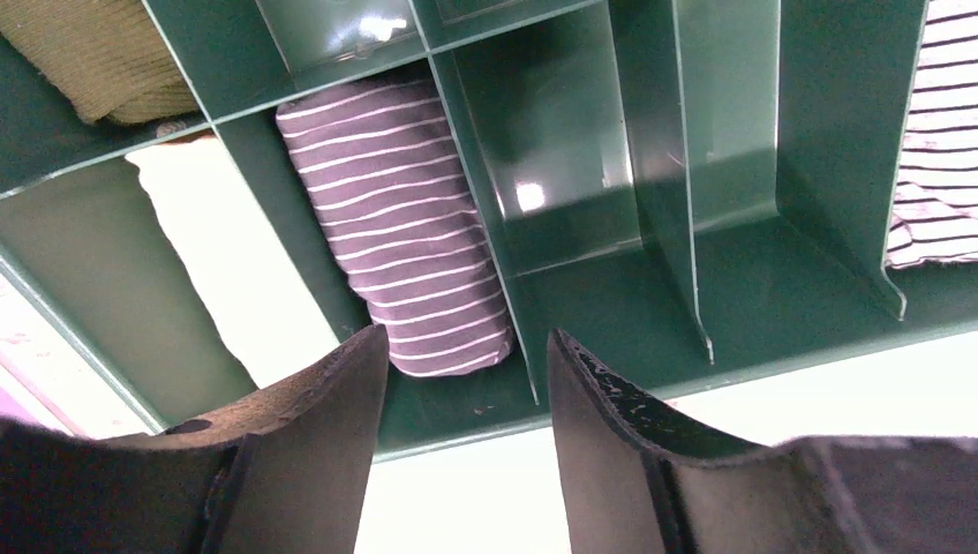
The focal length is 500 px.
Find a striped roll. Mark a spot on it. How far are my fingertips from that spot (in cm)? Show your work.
Where the fingertips would meet: at (467, 338), depth ≈ 14.9 cm
Striped roll: at (365, 132), depth ≈ 14.6 cm
Ahead = object depth − fingertip depth = 14.6 − 14.9 = -0.3 cm
Right of the fingertips ≈ -3.0 cm
Down from the fingertips ≈ -6.1 cm
Distance = √(ahead² + right² + down²) = √((-0.3)² + (-3.0)² + (-6.1)²) = 6.8 cm
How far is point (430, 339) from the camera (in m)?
0.17
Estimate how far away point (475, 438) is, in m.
0.17
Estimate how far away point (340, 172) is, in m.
0.15
